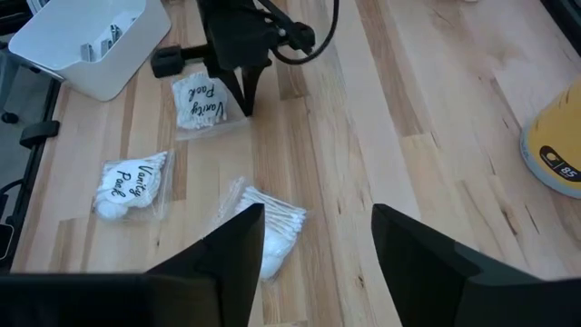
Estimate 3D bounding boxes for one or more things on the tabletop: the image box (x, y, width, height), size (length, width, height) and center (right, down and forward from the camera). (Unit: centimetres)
- clear plastic vanity pack: [93, 151, 81, 71], [8.6, 8.0, 2.9], [-19.1, 2.6, 36.2] cm

